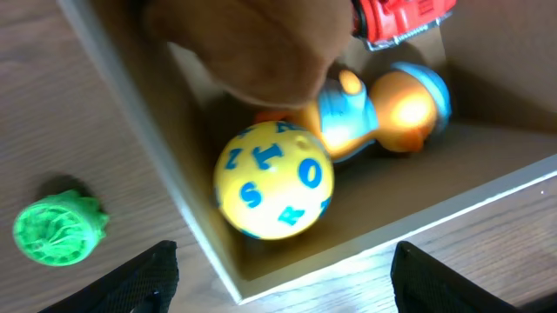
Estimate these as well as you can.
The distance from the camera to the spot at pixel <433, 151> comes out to 0.183 m.
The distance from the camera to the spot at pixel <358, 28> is 0.166 m.
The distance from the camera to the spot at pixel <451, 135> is 0.193 m.
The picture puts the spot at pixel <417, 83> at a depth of 0.162 m.
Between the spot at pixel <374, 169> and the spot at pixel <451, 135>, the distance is 0.057 m.
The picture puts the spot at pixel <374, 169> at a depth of 0.195 m.
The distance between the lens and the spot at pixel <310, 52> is 0.127 m.
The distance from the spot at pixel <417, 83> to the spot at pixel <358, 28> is 0.047 m.
